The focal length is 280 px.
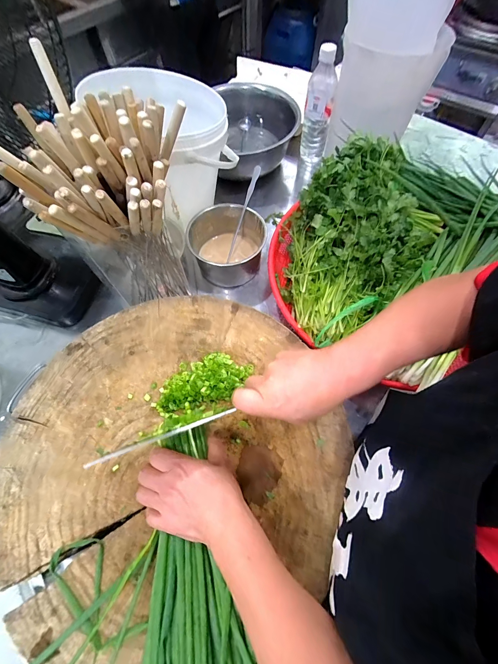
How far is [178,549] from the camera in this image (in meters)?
0.300

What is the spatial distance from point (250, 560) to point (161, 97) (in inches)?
28.48

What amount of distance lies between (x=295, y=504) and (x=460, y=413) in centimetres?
22.0

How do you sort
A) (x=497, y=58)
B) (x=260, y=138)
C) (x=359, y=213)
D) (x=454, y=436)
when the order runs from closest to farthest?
(x=454, y=436) → (x=359, y=213) → (x=260, y=138) → (x=497, y=58)

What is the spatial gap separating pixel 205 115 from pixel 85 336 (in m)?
0.481

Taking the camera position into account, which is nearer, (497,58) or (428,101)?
(497,58)

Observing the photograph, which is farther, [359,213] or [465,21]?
[465,21]

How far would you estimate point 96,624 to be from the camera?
293mm

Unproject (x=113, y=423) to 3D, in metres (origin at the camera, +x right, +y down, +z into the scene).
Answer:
(-0.182, 0.124, 0.383)

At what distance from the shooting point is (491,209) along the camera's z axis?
483mm

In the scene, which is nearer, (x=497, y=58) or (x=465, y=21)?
(x=465, y=21)

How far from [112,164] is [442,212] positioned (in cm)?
55.5

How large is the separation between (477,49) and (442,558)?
1.598 m

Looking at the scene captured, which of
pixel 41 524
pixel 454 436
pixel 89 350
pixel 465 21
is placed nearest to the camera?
pixel 454 436

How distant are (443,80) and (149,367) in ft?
5.181

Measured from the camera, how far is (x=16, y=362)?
0.517 meters

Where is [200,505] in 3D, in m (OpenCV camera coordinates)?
(-0.048, 0.171, 0.280)

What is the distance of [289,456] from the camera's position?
0.362 metres

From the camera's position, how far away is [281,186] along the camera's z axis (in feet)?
2.414

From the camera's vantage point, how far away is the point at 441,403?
0.756 feet

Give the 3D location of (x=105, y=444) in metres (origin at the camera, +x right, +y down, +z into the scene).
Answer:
(-0.186, 0.146, 0.371)

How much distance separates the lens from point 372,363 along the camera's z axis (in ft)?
0.889

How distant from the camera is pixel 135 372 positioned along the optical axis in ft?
1.348
